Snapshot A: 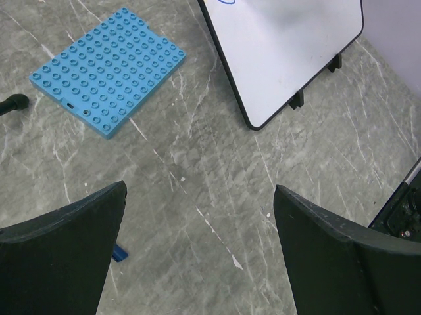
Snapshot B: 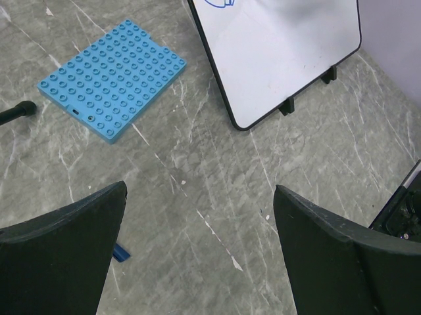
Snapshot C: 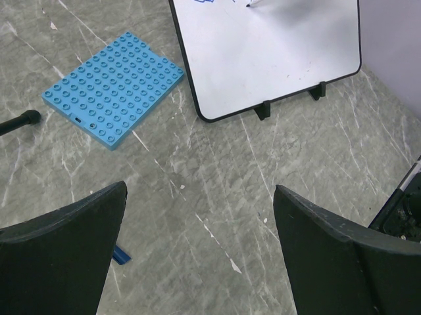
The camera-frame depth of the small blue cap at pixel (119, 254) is 33 centimeters.
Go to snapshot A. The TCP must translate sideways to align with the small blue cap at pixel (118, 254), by 10 centimeters left.
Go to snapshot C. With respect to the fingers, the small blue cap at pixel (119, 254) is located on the left.
